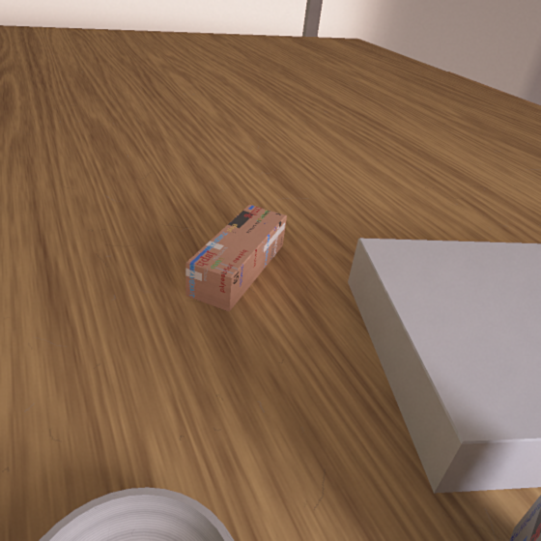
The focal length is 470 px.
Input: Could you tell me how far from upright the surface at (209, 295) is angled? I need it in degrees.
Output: 0
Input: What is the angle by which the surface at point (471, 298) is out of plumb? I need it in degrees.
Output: 90
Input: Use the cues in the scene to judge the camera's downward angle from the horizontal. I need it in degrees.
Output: 35
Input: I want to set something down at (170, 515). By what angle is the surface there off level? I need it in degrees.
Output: 51
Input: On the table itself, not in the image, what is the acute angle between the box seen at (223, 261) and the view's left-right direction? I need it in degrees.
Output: 67
